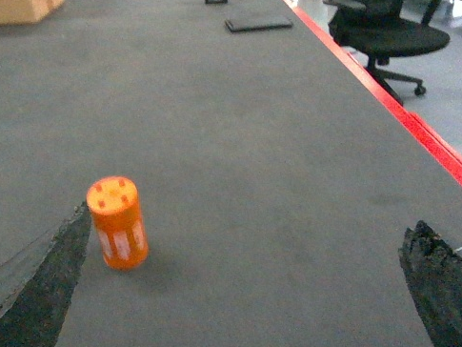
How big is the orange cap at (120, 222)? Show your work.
Real size ≈ 9.2 cm
Endpoints: (106, 177), (134, 267)
Size in the image = √((134 - 106)² + (267 - 177)²) = 94 px
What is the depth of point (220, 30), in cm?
98.7
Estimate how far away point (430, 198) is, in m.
0.44
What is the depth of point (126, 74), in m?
0.78
